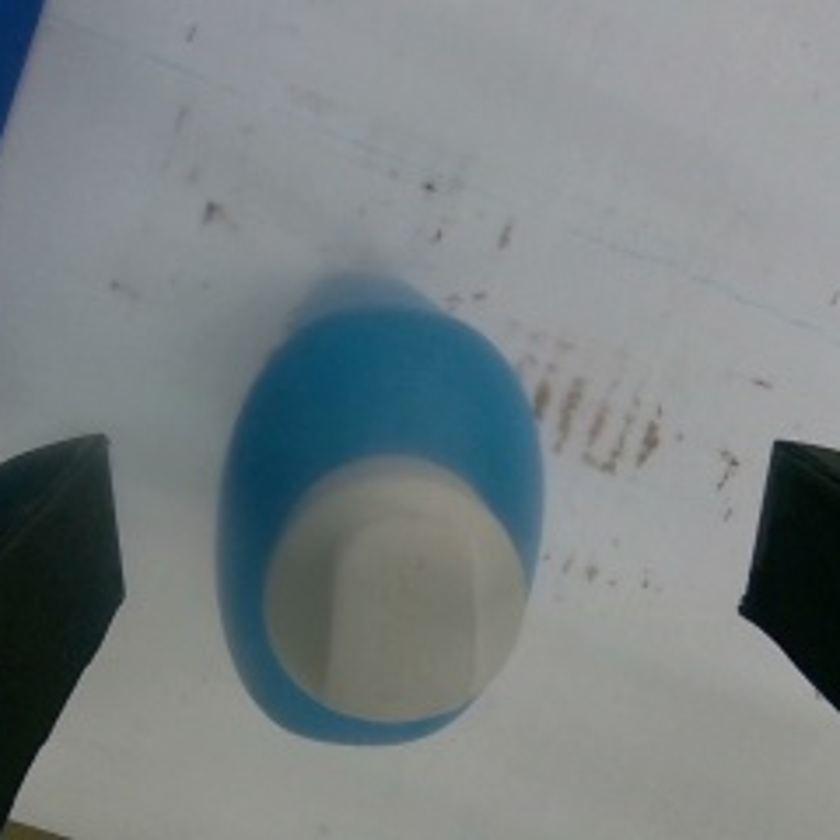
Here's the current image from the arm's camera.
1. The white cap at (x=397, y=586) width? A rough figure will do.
3 cm
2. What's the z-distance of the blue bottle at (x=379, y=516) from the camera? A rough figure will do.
The camera is 9 cm from the blue bottle at (x=379, y=516).
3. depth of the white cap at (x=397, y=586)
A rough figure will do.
That's 9 cm.
